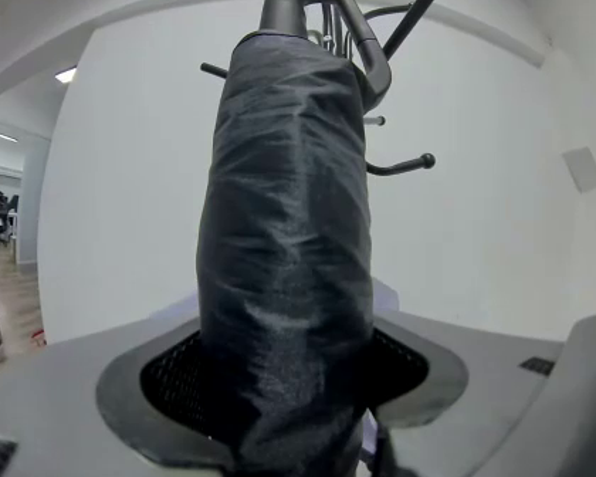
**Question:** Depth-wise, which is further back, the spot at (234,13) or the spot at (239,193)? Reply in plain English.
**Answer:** Farther: the spot at (234,13)

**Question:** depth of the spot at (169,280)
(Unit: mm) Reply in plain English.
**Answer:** Close to 578 millimetres.

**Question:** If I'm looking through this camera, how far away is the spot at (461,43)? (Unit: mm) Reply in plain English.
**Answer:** Around 544 millimetres.

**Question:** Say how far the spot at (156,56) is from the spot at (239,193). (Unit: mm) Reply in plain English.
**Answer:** Looks like 951 millimetres.

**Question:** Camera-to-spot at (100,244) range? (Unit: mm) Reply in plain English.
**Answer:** 574 millimetres or so.

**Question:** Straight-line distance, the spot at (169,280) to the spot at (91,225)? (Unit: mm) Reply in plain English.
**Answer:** It's about 376 millimetres.

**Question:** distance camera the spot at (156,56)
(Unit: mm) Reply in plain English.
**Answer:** Roughly 526 millimetres from the viewpoint.

